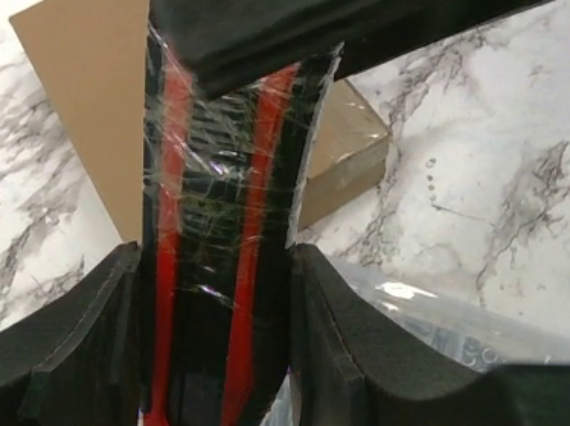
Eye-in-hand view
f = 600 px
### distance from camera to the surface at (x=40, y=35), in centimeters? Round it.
45 centimeters.

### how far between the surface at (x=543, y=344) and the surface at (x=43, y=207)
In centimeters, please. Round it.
36 centimeters.

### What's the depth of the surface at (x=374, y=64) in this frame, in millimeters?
139 millimeters.

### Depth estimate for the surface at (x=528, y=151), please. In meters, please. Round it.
0.45 meters.

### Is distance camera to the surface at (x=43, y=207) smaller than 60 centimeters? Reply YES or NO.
YES.

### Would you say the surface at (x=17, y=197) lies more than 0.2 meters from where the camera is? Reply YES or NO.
YES.

